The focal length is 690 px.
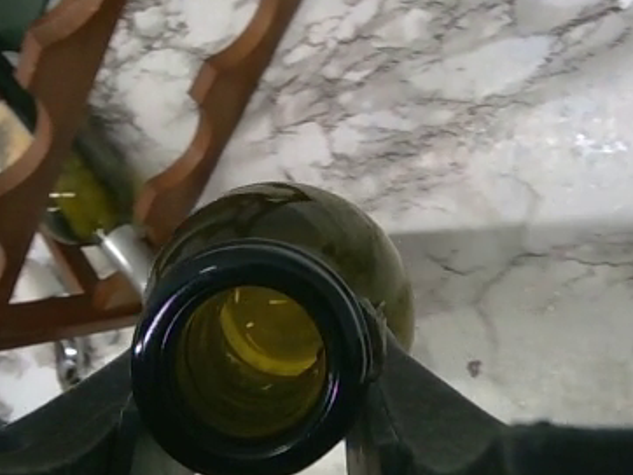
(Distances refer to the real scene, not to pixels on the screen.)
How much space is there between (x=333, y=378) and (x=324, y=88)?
0.316 m

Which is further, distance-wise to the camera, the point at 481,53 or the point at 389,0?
the point at 389,0

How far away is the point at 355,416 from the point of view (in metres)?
0.083

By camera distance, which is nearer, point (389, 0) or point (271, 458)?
point (271, 458)

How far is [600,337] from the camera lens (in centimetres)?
31.1

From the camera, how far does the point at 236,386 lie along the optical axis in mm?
129

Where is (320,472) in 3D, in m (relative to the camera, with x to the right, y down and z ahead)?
(0.003, 0.146, 0.430)

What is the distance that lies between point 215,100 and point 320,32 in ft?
0.255

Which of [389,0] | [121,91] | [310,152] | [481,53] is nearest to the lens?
[481,53]

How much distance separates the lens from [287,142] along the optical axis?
430 millimetres

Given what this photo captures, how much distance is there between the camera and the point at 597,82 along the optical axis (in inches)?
11.93

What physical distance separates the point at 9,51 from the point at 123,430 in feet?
1.793

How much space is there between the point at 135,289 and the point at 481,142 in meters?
0.269

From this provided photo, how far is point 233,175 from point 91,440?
1.308 ft

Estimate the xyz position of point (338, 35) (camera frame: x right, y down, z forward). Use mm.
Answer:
(13, -118, 397)

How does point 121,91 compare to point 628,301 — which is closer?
point 628,301

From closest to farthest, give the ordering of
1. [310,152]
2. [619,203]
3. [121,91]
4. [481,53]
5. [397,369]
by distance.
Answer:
[397,369] < [619,203] < [481,53] < [310,152] < [121,91]

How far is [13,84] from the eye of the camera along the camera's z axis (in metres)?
0.520

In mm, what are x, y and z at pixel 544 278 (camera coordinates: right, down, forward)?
(108, 19, 326)

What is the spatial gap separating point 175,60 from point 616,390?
14.25 inches

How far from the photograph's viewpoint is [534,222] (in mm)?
328

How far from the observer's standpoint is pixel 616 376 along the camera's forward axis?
0.308 metres

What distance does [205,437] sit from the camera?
0.108 meters
